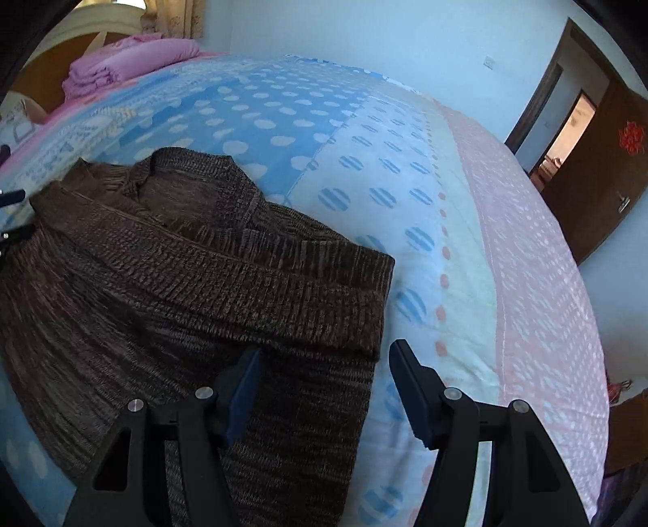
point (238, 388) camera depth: 7.7cm
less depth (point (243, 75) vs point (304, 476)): point (304, 476)
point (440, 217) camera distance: 24.9cm
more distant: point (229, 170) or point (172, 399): point (229, 170)
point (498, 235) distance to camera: 27.0cm
